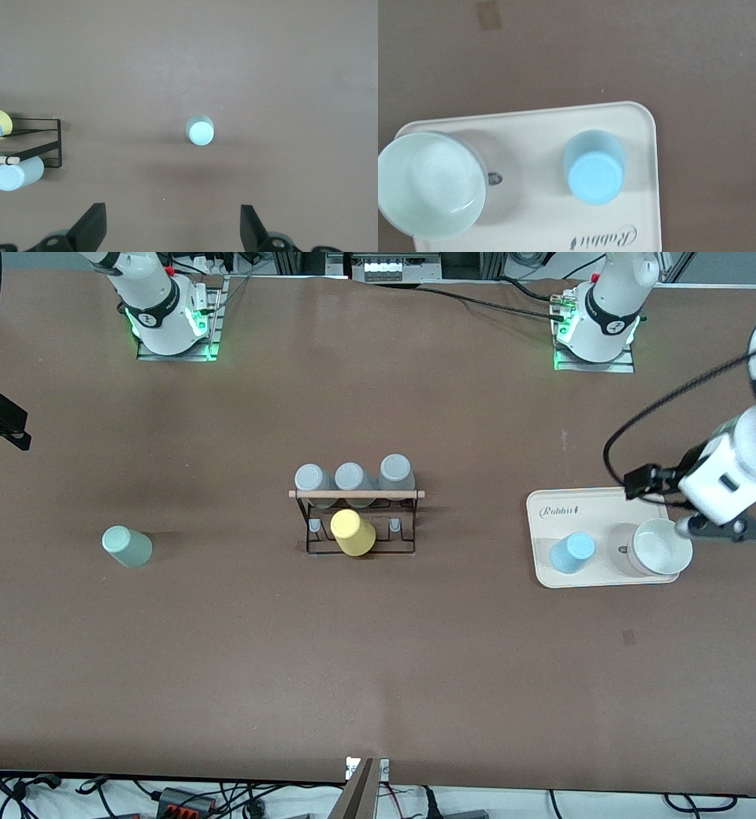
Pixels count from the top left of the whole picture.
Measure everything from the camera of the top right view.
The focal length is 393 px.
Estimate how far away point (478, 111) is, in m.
0.454
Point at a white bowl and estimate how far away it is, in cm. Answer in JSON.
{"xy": [433, 184], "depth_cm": 45.6}
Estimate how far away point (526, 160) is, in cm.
47.1
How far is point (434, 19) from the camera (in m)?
0.426
